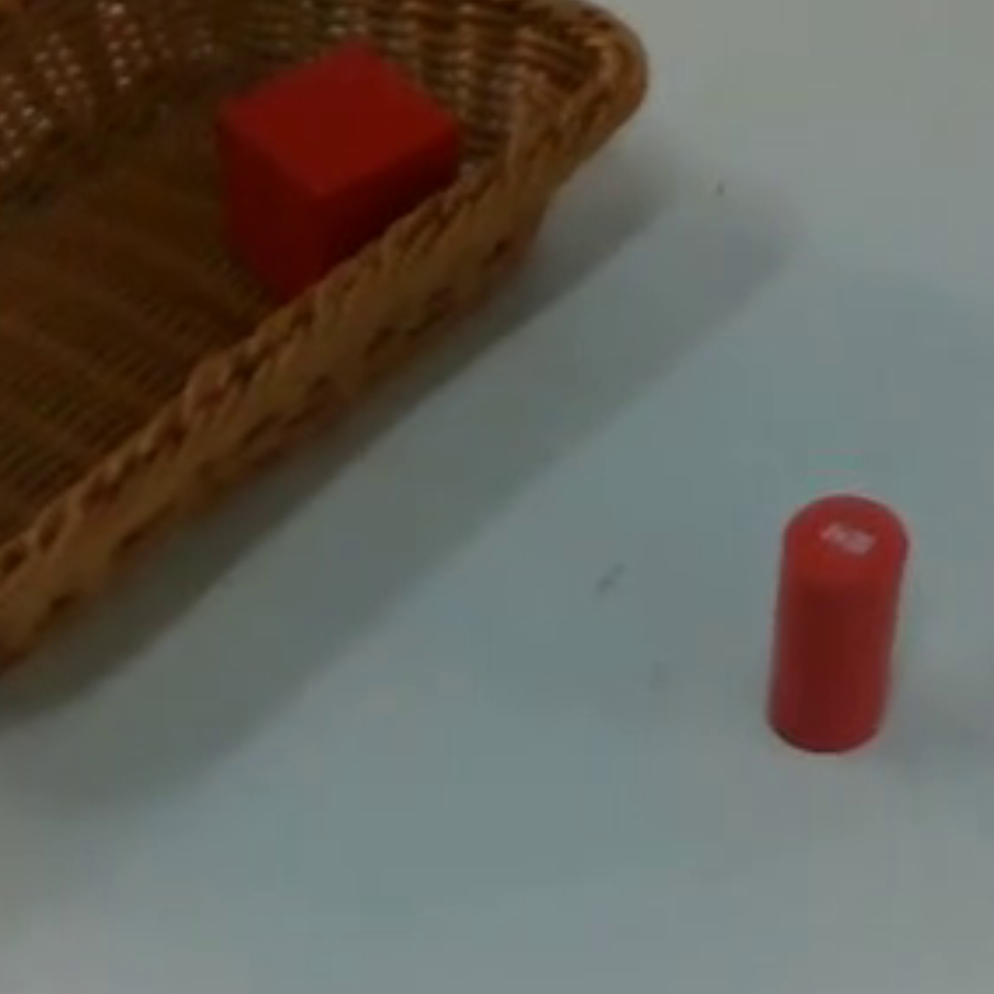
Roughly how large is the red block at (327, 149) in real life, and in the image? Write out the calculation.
Actual size ≈ 6.8 cm
Edge pixels: (224, 226), (416, 84)
Size in pixels = √((416 − 224)² + (226 − 84)²) = 239 px
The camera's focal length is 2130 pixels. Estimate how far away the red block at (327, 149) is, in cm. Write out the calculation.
Distance from the camera = focal length × actual size ÷ size in pixels = 2130 × 6.8 ÷ 239 = 60.6 cm
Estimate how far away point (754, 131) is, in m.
0.686
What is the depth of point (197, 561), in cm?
56.6
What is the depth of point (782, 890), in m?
0.486
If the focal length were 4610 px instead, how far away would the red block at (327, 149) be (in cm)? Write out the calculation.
Distance from the camera = focal length × actual size ÷ size in pixels = 4610 × 6.8 ÷ 239 = 131.2 cm
